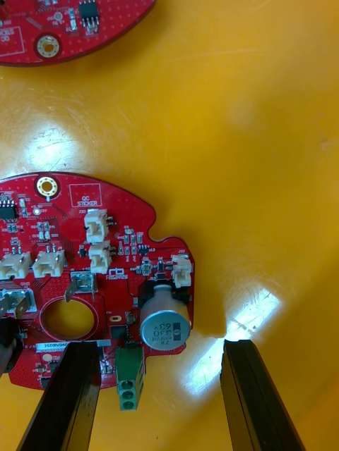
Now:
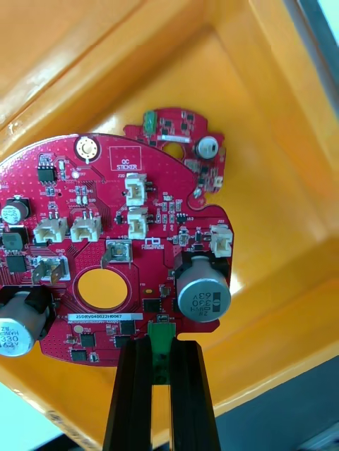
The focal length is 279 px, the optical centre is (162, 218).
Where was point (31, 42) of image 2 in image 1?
out of view
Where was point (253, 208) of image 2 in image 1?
[300, 16]
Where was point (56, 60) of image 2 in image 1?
out of view
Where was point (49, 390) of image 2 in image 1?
out of view
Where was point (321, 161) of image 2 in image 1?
out of view
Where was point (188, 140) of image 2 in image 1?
out of view
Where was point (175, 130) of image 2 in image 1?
out of view
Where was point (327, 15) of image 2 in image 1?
out of view
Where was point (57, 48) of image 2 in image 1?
out of view
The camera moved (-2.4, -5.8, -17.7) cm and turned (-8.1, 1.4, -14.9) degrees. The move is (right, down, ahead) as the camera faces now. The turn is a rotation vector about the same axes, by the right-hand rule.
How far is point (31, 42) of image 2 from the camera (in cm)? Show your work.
Same point in image 1: out of view, so can't triangulate
Depth ~ 21.4 cm
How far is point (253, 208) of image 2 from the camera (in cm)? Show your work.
Same point in image 1: (300, 16)
Lens distortion: too large to triangulate
Depth ~ 26.1 cm
